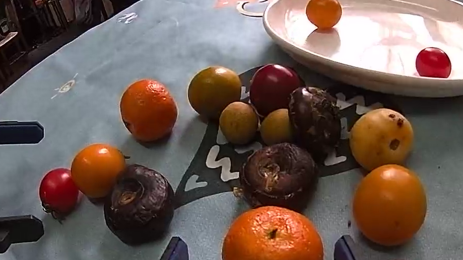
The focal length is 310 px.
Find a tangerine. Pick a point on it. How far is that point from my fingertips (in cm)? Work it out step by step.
Where the fingertips would meet: at (266, 249), depth: about 12.9 cm
Tangerine: at (271, 245), depth: about 12.1 cm
Forward = object depth - fingertip depth = 12.1 - 12.9 = -0.8 cm
Right of the fingertips: about 0.2 cm
Down from the fingertips: about -0.4 cm
Straight-line distance = sqrt(forward^2 + right^2 + down^2) = sqrt((-0.8)^2 + 0.2^2 + (-0.4)^2) = 0.9 cm
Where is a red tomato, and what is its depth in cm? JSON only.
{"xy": [433, 62], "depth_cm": 20.5}
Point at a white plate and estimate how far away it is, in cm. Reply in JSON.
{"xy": [380, 34], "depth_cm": 29.2}
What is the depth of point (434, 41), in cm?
27.5
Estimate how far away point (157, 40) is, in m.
0.351
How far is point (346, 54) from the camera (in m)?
0.264
